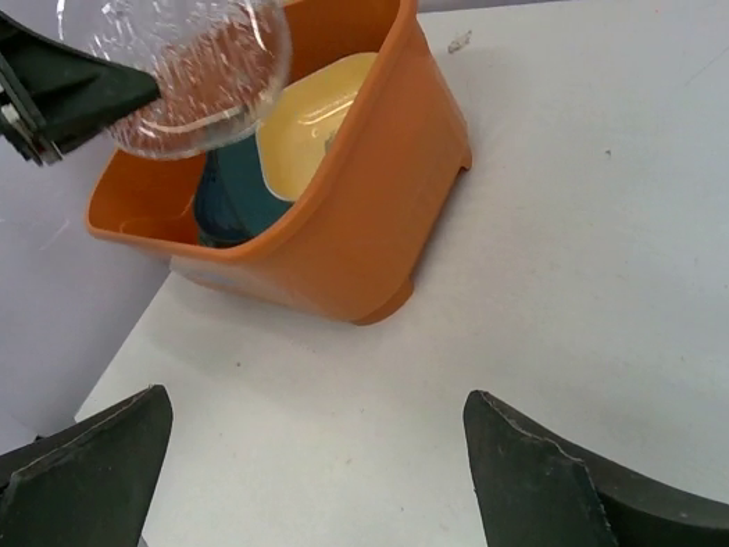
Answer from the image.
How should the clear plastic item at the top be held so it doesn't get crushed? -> Grip it gently by its edge, since the thin clear plastic looks easy to squash.
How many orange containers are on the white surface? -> There is one orange container.
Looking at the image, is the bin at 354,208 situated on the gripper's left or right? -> Right, no doubt.
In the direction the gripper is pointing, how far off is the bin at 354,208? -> It's 9.8 inches.
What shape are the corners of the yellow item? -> Rounded
